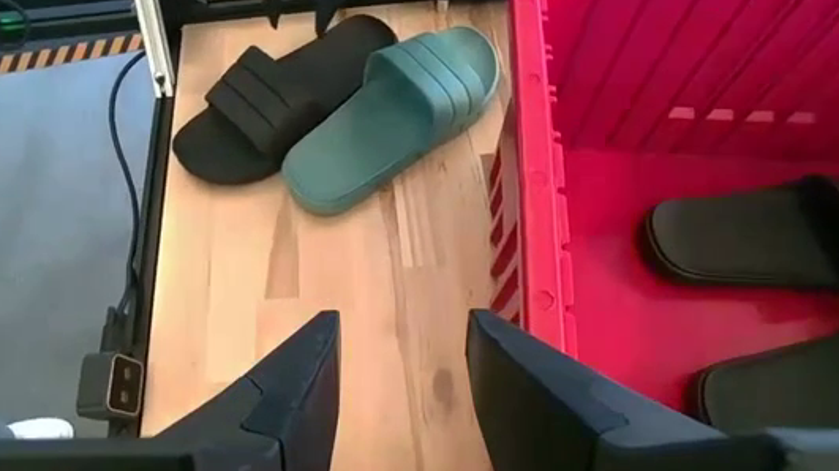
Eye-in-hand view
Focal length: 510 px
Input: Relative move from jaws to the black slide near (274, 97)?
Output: left by 9.6 centimetres, up by 1.4 centimetres, forward by 42.5 centimetres
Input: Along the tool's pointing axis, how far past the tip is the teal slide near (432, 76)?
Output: 40.3 centimetres
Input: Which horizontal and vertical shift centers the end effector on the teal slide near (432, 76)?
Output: right by 5.5 centimetres, up by 3.4 centimetres
